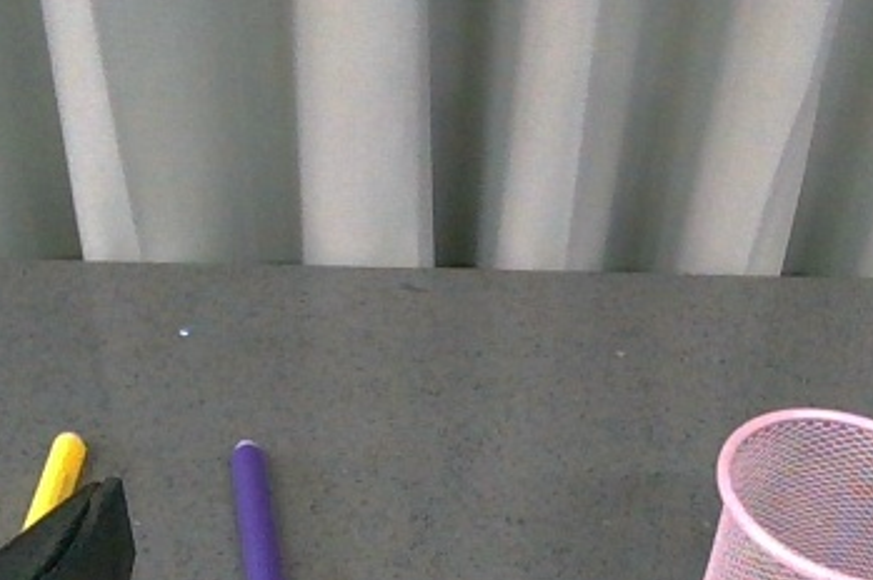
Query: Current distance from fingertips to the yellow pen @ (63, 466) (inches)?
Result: Approx. 16.0 in
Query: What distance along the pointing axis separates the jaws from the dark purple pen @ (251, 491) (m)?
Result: Approx. 0.274 m
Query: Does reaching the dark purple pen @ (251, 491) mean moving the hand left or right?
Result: Left
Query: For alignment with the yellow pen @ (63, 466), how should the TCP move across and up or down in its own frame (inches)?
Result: 7.1 in left, 8.8 in down
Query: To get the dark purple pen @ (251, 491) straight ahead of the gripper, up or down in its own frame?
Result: Down
